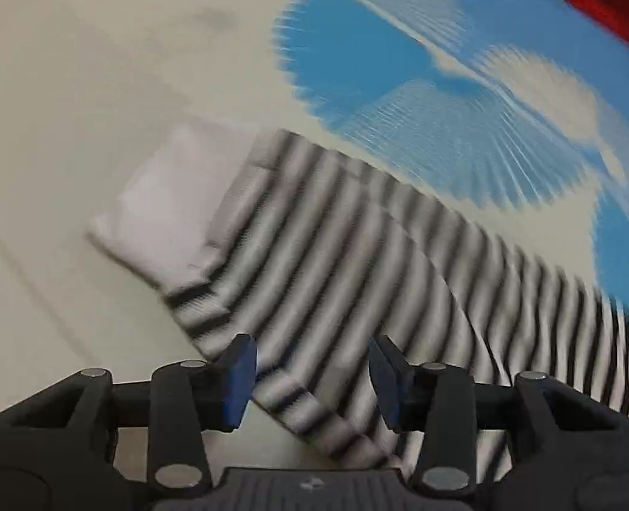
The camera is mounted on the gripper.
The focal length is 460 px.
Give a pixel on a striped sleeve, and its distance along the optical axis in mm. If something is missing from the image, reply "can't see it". (390, 269), 243 millimetres
